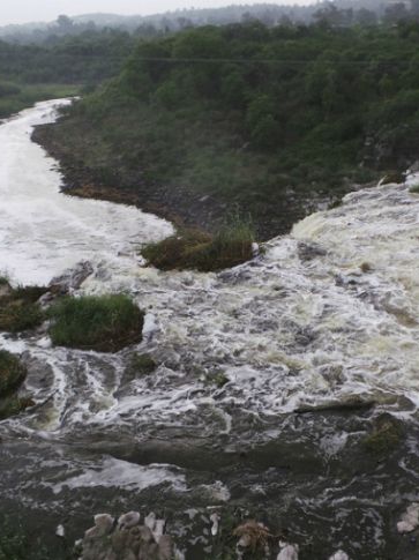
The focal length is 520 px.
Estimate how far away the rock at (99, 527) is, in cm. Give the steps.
Endpoints: (83, 537), (114, 518)
Actual span ≈ 40.4 cm
Apparent span = √((114 − 83)² + (537 − 518)²) = 36 px
Depth = focal length × actual span / apparent span = 520 × 40.4 / 36 = 583.6 cm
